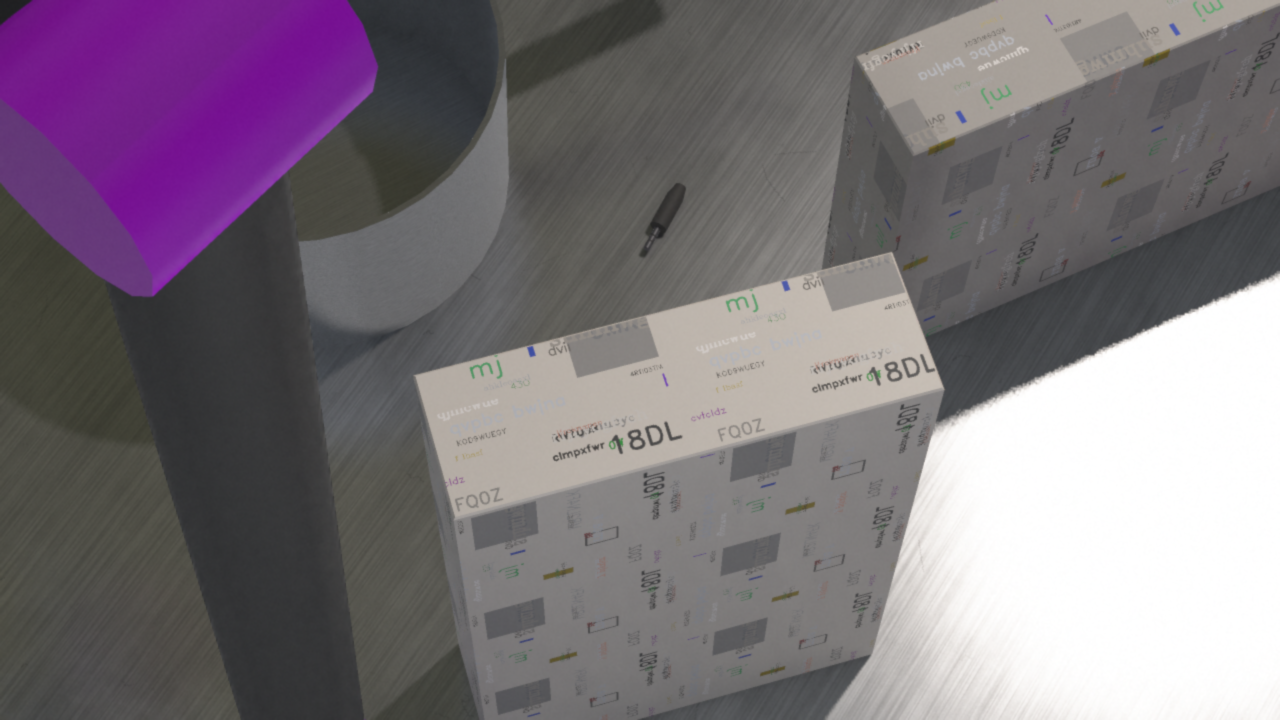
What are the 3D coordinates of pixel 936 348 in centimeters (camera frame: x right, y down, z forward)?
(14.6, -0.6, 125.0)

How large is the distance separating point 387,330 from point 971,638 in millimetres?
321

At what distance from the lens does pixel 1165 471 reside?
4.010ft

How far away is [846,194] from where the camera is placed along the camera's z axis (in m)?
1.18

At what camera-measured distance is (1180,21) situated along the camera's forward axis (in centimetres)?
109.7

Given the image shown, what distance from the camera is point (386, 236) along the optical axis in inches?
45.77

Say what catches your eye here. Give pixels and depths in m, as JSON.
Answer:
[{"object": "plug", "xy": [666, 213], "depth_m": 1.272}]

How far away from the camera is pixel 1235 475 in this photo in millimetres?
1222

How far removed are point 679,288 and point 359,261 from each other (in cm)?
17.5

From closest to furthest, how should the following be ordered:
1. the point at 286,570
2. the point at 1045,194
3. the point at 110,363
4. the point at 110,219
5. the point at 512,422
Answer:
the point at 110,219 < the point at 286,570 < the point at 512,422 < the point at 1045,194 < the point at 110,363

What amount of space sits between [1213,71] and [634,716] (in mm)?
391

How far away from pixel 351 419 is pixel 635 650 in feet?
0.74

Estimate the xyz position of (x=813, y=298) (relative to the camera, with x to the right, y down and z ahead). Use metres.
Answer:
(0.064, -0.023, 0.934)

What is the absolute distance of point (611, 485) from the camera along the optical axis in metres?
0.91

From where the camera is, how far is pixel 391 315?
1.24m

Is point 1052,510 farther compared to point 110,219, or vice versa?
point 1052,510

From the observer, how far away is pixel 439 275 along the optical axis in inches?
48.49
